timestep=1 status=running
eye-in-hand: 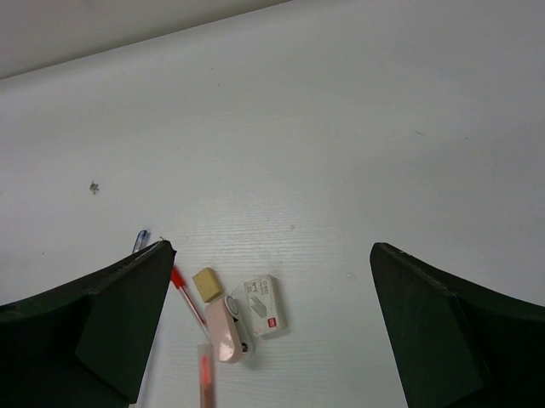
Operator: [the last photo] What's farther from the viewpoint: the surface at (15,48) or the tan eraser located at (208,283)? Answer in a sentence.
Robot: Between the tan eraser located at (208,283) and the surface at (15,48), the one that lies farther from the camera is the surface at (15,48).
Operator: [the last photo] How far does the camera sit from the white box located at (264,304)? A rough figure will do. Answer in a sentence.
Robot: The range from the camera to the white box located at (264,304) is 34 centimetres.
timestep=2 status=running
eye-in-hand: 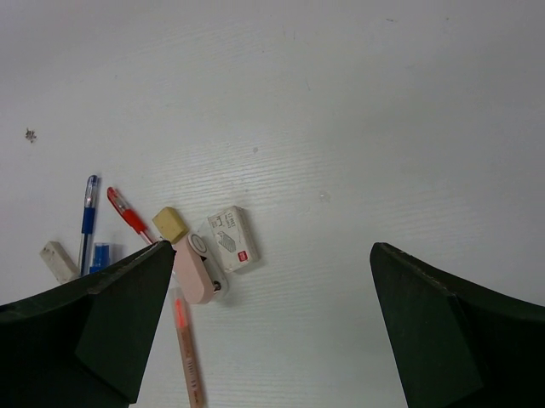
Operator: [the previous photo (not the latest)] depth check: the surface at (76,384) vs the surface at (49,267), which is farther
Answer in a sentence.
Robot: Comparing the surface at (49,267) and the surface at (76,384), the more distant object is the surface at (49,267).
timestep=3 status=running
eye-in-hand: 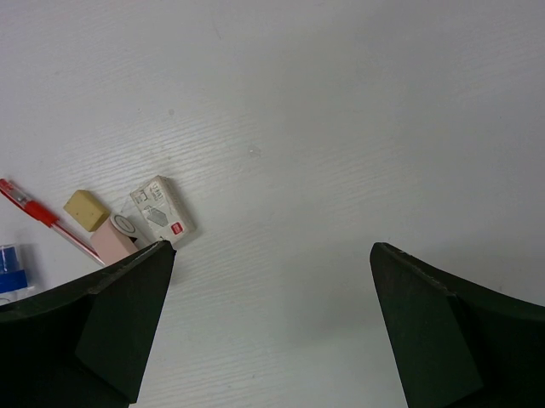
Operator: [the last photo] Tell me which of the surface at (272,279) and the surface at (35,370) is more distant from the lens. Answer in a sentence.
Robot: Checking the surface at (272,279) against the surface at (35,370), the farther from the camera turns out to be the surface at (272,279).
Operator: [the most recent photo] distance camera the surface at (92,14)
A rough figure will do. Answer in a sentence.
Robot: Relative to the camera, the surface at (92,14) sits at a depth of 30 centimetres.
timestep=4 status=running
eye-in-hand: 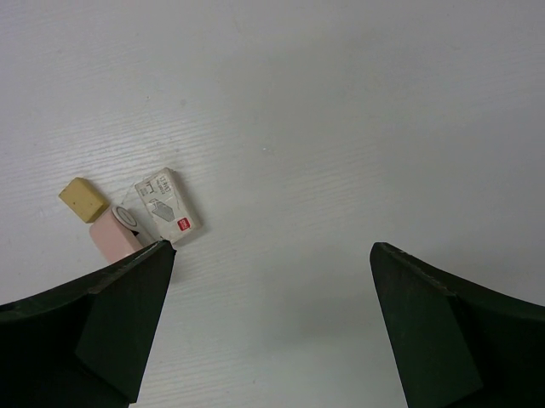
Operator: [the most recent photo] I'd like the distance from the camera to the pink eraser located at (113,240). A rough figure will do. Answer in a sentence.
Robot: The z-distance from the camera to the pink eraser located at (113,240) is 24 centimetres.
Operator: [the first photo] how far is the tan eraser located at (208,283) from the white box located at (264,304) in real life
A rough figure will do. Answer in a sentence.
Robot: As the crow flies, the white box located at (264,304) to the tan eraser located at (208,283) is 7 centimetres.
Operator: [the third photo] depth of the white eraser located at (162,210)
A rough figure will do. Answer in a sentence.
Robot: The picture puts the white eraser located at (162,210) at a depth of 27 centimetres.
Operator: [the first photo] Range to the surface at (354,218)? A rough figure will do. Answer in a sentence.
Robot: The scene depth at the surface at (354,218) is 35 centimetres.
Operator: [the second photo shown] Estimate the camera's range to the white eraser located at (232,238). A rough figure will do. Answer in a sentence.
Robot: The white eraser located at (232,238) sits 30 centimetres from the camera.
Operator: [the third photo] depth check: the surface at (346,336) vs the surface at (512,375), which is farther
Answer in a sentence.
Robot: For the surface at (346,336) versus the surface at (512,375), the deeper object is the surface at (346,336).
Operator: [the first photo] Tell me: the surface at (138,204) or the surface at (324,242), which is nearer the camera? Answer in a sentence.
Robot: Weighing the surface at (138,204) against the surface at (324,242) for camera distance, the nearer is the surface at (324,242).
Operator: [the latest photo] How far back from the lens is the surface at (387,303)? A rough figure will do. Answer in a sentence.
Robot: The surface at (387,303) has a depth from the camera of 13 centimetres.
